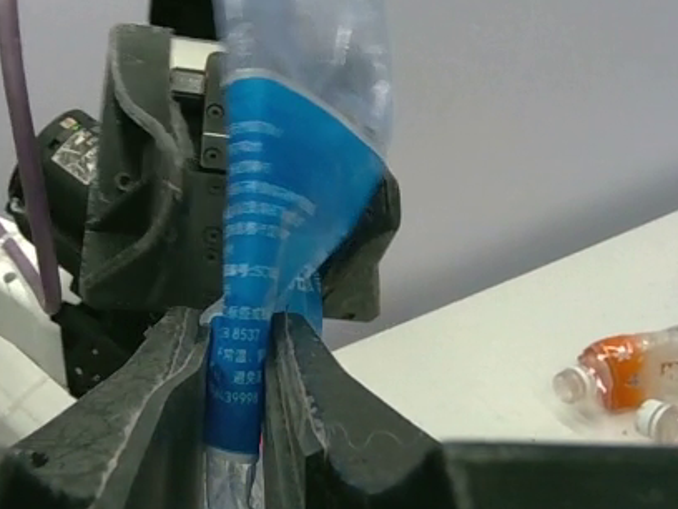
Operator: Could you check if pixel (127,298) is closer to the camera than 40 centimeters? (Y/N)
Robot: Y.
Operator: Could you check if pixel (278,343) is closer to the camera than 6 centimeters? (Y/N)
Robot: N.
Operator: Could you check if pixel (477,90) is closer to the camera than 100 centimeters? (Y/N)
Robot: Y.
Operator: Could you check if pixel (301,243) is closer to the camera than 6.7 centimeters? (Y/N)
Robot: N.
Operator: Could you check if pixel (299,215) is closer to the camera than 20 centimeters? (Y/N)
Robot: Y.
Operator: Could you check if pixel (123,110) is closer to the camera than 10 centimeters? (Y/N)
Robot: N.
